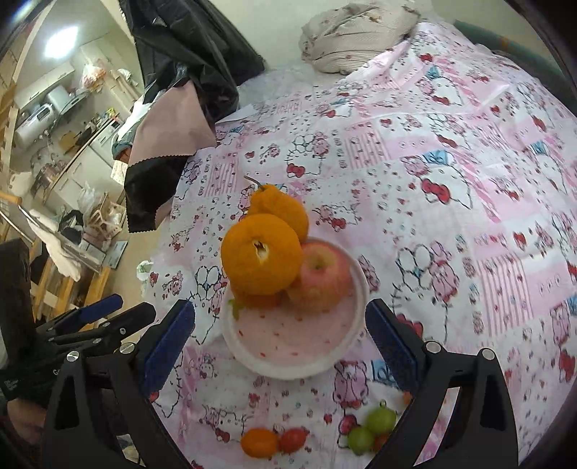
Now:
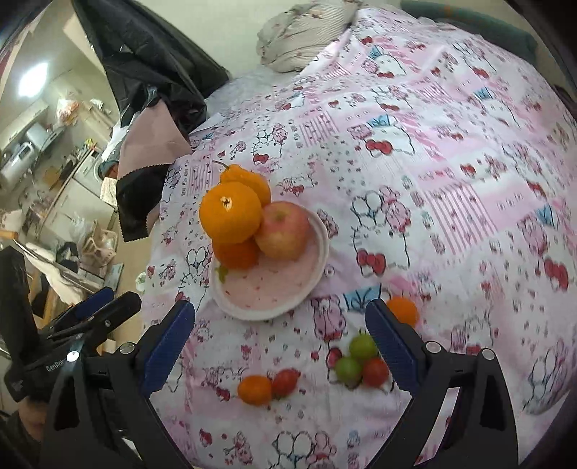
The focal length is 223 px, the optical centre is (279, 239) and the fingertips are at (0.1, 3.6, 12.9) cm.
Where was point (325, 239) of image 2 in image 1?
[364, 297]
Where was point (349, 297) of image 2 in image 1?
[377, 366]
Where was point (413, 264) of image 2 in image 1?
[449, 340]
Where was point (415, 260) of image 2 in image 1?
[452, 336]
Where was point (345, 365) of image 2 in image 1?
[358, 435]
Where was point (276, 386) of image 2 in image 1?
[282, 444]
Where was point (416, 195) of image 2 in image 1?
[468, 262]
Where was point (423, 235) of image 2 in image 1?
[466, 310]
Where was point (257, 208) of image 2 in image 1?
[296, 258]
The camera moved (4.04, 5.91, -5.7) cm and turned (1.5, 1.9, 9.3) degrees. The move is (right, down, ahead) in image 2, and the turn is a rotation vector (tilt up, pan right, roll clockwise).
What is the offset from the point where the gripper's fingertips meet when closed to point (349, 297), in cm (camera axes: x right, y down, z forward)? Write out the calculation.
Same point in image 1: (377, 366)
Lens distortion: too large to triangulate
Depth ≈ 26.8 cm
Right of the camera ≈ 9.0 cm
Down from the camera ≈ 7.4 cm
From the fingertips = (right, down, depth) - fingertips = (9.0, 7.4, 26.8) - (0.1, 3.6, 12.9) = (8.9, 3.8, 13.9) cm
Is that point where the fingertips would close? no
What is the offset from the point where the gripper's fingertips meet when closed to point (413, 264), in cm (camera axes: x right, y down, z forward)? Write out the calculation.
Same point in image 1: (449, 340)
Lens distortion: too large to triangulate
Depth ≈ 24.2 cm
Right of the camera ≈ 16.9 cm
Down from the camera ≈ 3.1 cm
From the fingertips = (right, down, depth) - fingertips = (16.9, 3.1, 24.2) - (0.1, 3.6, 12.9) = (16.8, -0.5, 11.3) cm
Is that point where the fingertips would close? no
